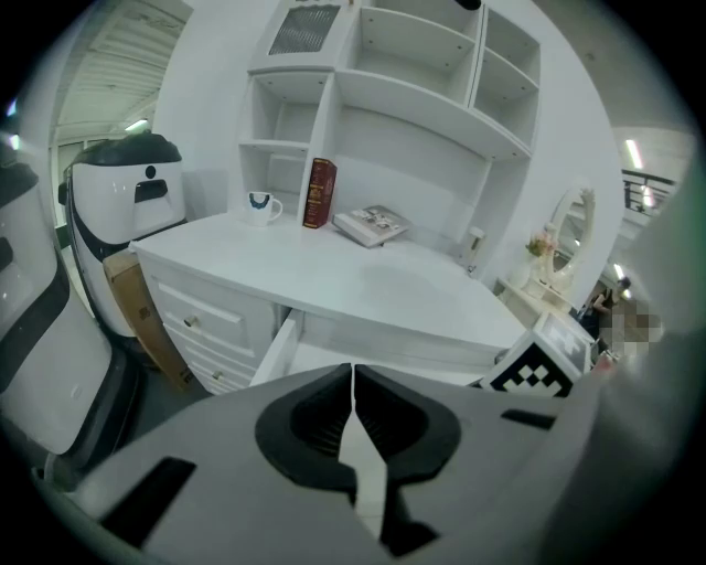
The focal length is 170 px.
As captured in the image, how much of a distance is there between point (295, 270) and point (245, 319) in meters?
0.123

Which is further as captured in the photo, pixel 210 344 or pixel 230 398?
pixel 210 344

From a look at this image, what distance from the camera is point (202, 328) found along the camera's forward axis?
285mm

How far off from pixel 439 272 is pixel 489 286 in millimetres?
635

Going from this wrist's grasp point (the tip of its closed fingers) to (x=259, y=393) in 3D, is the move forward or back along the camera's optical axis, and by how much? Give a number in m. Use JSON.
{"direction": "back", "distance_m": 0.047}

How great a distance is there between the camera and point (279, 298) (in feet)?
0.733

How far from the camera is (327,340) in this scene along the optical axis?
1.095 ft

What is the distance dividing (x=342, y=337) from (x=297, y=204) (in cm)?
64.9

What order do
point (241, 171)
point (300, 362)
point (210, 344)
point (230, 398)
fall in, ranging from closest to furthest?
point (230, 398) → point (300, 362) → point (210, 344) → point (241, 171)

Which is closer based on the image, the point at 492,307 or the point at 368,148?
the point at 492,307

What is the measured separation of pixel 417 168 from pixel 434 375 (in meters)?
0.760

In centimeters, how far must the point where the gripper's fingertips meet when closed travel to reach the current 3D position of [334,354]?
22.2

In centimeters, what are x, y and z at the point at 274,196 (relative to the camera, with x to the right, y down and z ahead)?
(-36.8, -40.1, 70.0)

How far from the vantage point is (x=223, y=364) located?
0.331 metres

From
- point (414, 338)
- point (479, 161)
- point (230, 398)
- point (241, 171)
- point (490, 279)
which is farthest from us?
point (490, 279)

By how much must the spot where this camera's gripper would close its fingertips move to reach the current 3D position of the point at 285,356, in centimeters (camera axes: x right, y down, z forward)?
(-11.0, 6.3, 12.3)

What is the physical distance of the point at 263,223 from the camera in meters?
0.447

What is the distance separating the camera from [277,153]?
0.599m

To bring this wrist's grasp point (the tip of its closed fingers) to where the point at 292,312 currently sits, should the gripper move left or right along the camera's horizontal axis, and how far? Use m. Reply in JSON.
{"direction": "left", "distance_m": 0.106}

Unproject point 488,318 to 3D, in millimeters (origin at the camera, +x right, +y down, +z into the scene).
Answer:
(320, 87, 322)

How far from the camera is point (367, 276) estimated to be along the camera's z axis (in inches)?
13.51

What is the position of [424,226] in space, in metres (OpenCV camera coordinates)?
(0.340, -0.257, 0.726)

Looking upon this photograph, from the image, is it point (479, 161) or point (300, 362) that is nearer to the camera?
point (300, 362)

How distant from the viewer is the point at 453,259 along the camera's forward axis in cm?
71.9

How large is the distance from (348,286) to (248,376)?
33.3 centimetres

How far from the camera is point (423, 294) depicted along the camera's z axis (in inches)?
13.37

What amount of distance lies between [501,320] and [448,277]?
0.657 ft
